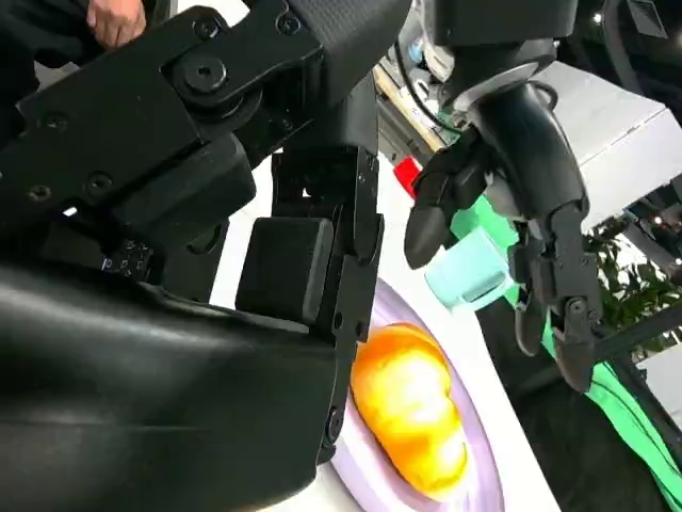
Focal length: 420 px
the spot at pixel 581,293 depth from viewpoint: 20.3 centimeters
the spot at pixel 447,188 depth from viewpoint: 22.1 centimeters
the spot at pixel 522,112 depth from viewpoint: 19.9 centimeters
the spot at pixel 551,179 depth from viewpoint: 19.8 centimeters
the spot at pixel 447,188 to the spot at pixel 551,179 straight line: 5.0 centimeters
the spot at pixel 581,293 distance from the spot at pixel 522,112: 9.3 centimeters
